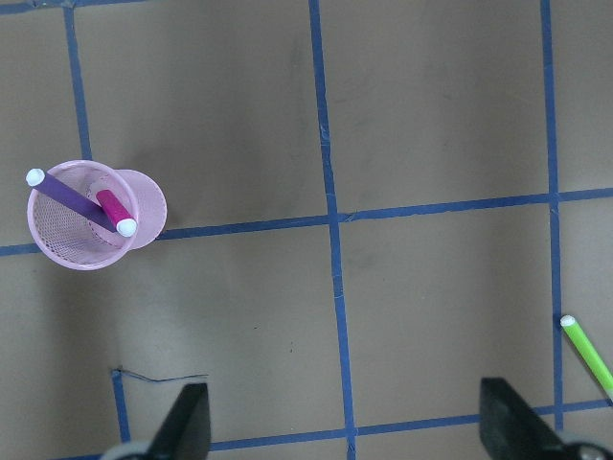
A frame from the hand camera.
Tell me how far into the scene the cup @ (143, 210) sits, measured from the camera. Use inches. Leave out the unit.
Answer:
15.8
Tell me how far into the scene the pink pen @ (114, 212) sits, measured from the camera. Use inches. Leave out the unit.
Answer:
14.5
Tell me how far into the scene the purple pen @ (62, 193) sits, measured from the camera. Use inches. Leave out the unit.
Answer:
13.2
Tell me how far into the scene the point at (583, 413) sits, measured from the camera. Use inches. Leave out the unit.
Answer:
19.8
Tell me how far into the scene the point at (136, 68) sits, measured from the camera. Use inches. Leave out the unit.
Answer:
17.6
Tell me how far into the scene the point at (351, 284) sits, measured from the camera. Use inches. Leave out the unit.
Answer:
18.9
